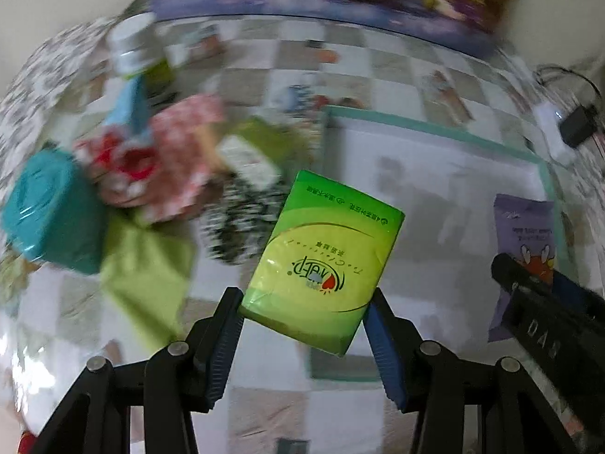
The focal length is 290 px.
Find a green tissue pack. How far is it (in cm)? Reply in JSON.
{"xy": [334, 236], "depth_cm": 11.4}
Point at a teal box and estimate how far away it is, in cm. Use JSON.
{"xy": [63, 197], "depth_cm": 14.1}
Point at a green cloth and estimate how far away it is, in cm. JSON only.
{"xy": [145, 268], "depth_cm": 20.6}
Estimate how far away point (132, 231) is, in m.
0.200
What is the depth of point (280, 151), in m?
0.219
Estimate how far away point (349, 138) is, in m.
0.266
